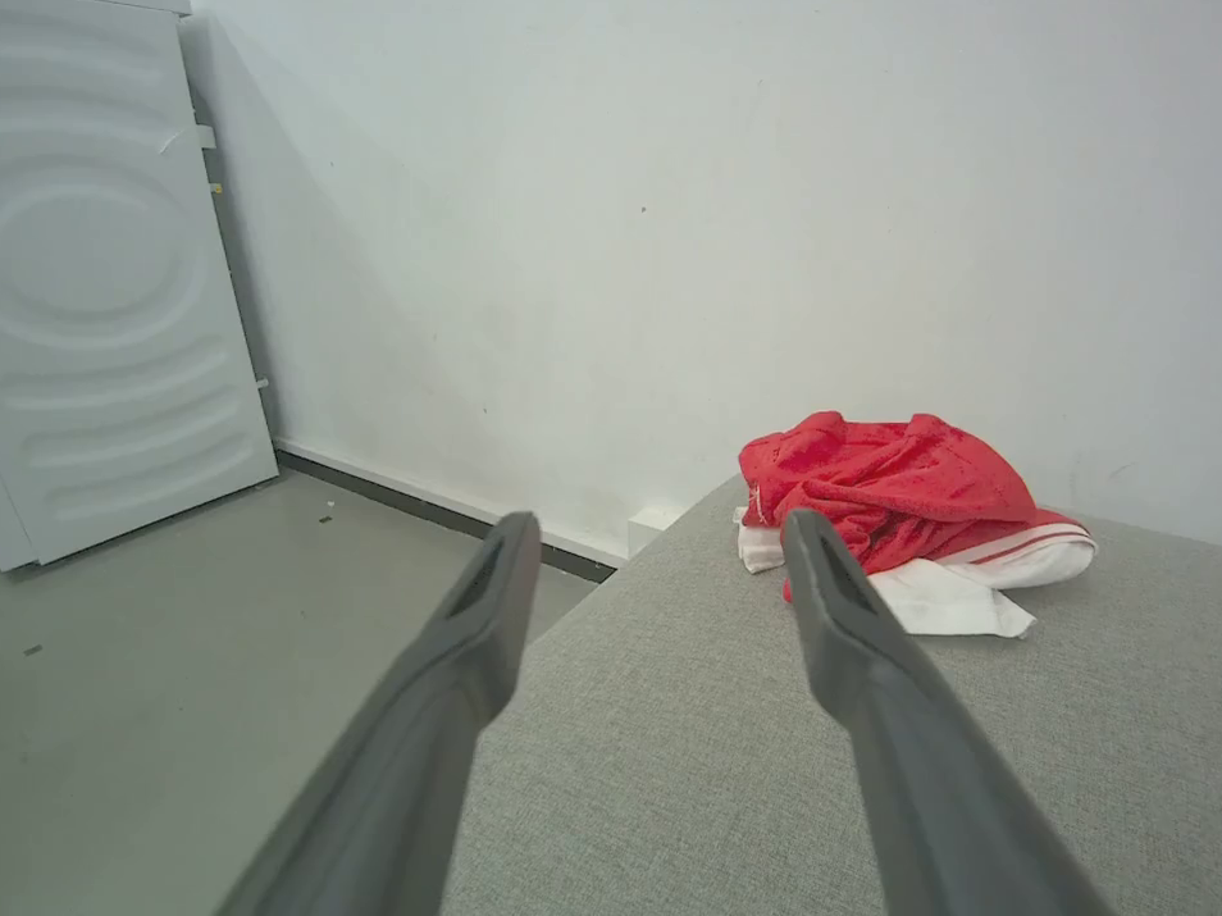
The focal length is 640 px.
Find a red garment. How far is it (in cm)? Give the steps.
Location: (907, 482)
Endpoints: (751, 489), (1030, 497)
Apparent size = √((1030 - 751)² + (497 - 489)²) = 279 px
Real size ≈ 16.7 cm
Distance = focal length × real size / apparent size = 640 × 16.7 / 279 = 38.3 cm
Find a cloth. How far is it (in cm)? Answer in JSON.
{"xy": [947, 600], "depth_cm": 34.1}
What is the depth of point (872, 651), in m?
0.07
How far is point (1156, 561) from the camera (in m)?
0.42
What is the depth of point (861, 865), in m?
0.24
